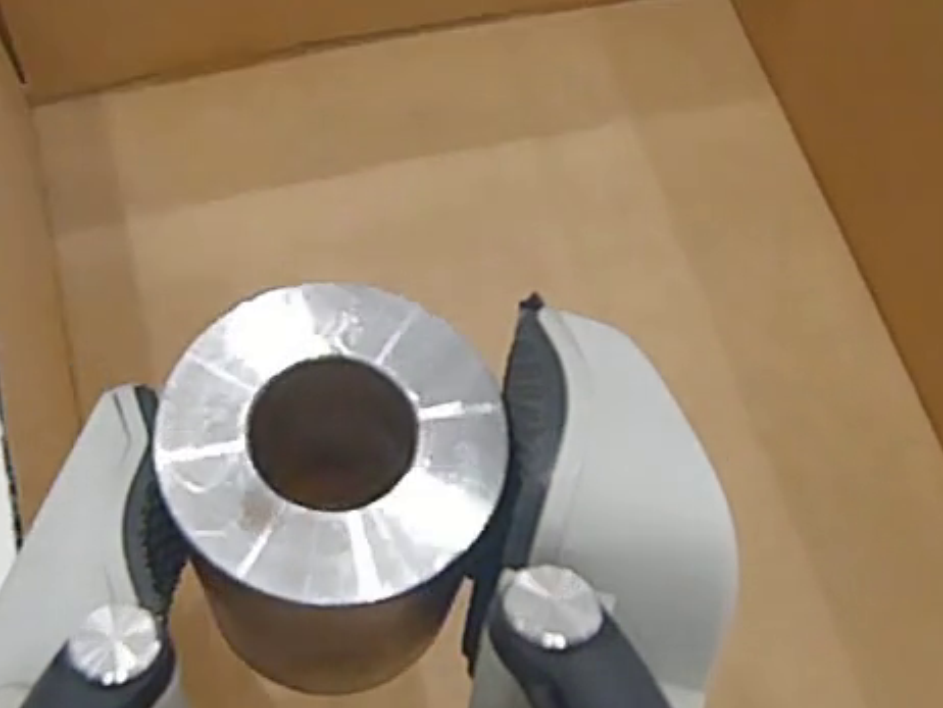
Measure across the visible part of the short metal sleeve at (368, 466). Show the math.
Real span ≈ 3.8 cm
Endpoints: (188, 549), (503, 405)
Apparent span = √((503 - 188)² + (549 - 405)²) = 346 px
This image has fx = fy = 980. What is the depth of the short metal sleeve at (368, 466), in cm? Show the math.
Distance from the camera = focal length × real span / apparent span = 980 × 3.8 / 346 = 10.8 cm
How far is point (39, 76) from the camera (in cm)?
24.6
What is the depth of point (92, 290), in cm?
23.7
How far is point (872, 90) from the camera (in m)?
0.23
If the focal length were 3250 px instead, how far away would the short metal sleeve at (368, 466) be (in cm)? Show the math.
Distance from the camera = focal length × real span / apparent span = 3250 × 3.8 / 346 = 35.7 cm
